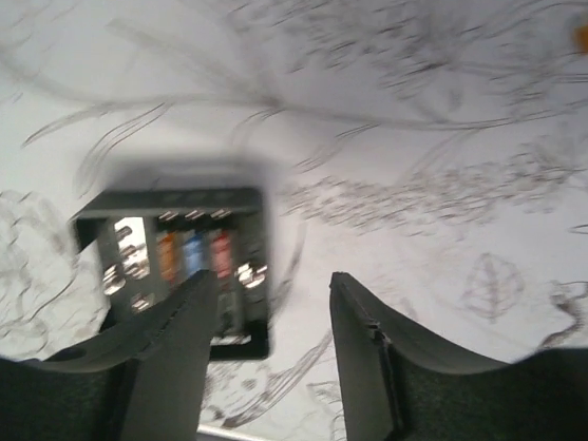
Query: For this image, is the camera closer to the spot at (322,344) or not, when compared with the spot at (98,19)? Yes or no?
Result: No
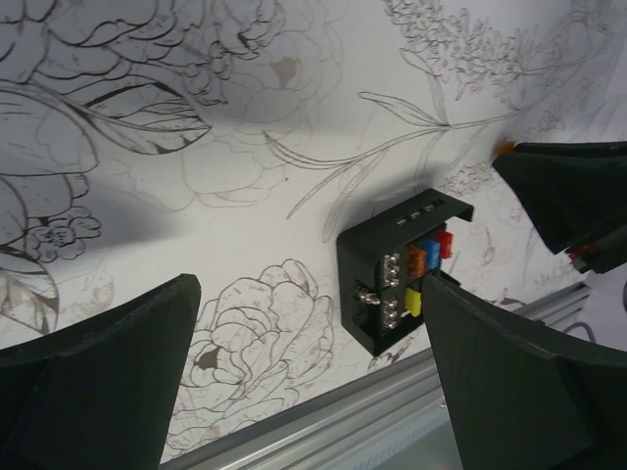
Query: For this image, is the camera closer to the spot at (185,250) or not, when compared with the spot at (569,105)? Yes or no?
Result: Yes
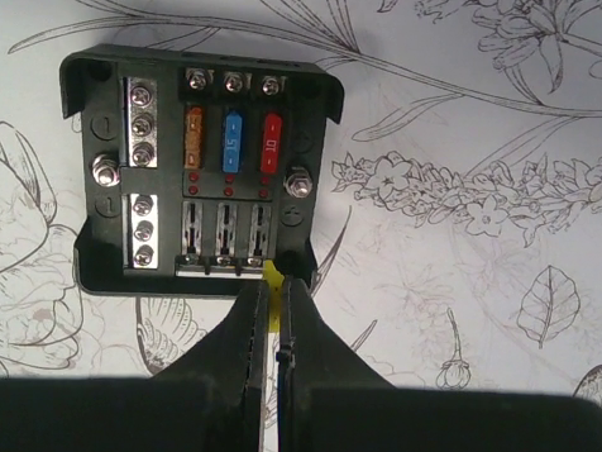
Query: For this image, is the camera closer to the spot at (285,317) or not, when compared with the spot at (84,46)? Yes or no?
Result: Yes
